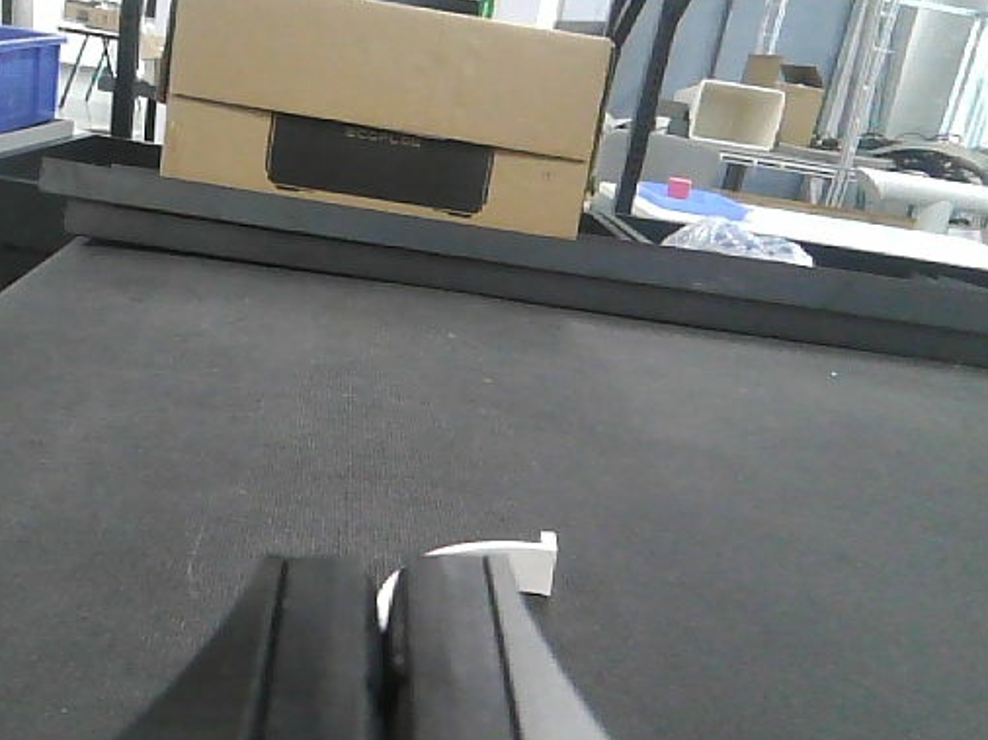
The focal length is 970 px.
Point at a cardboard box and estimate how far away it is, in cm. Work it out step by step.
Position in the image: (303, 94)
Endpoints: (169, 71), (594, 139)
Size in pixels = sqrt((594 - 169)**2 + (139 - 71)**2) = 430 px
Actual size ~ 46.1 cm
Depth = focal length * actual size / size in pixels = 970 * 46.1 / 430 = 104.0 cm
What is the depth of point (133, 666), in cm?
39.7
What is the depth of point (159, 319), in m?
0.838
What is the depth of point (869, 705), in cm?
44.6
